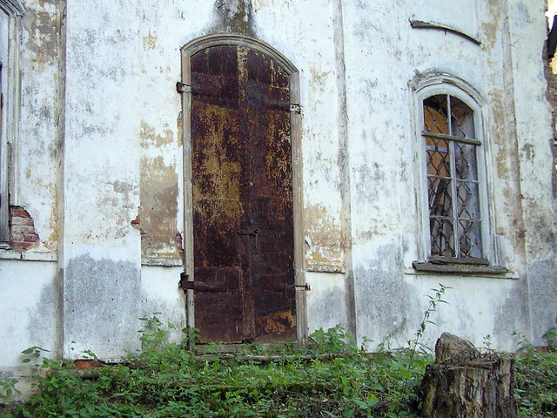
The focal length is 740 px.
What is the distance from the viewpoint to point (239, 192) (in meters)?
7.45

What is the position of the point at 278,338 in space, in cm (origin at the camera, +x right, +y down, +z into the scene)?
(-1, 130, 746)

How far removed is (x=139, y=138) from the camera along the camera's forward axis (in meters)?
6.91

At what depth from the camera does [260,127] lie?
7688 millimetres

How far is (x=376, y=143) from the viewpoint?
27.4ft

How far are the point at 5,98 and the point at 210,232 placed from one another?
7.31 ft

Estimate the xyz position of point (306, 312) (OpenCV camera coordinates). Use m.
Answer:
(0.29, 1.06, 7.65)

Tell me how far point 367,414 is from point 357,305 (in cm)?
318

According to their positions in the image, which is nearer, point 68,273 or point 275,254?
point 68,273

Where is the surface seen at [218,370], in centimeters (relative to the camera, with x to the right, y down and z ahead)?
(-51, 137, 630)

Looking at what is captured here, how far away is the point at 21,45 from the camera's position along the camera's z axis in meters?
6.51

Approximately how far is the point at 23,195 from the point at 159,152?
4.44 feet

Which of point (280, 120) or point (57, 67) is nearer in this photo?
point (57, 67)

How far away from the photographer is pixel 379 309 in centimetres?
798

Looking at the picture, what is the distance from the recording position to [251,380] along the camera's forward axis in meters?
5.70

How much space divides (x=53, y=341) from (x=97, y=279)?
2.08 feet

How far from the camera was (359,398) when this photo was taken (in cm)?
517

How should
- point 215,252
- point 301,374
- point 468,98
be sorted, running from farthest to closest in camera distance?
1. point 468,98
2. point 215,252
3. point 301,374

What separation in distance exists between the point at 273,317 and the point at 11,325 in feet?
8.44

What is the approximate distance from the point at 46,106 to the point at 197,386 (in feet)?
9.23

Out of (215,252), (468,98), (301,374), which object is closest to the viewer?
(301,374)

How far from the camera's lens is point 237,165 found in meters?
7.48

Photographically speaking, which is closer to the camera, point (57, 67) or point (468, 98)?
point (57, 67)
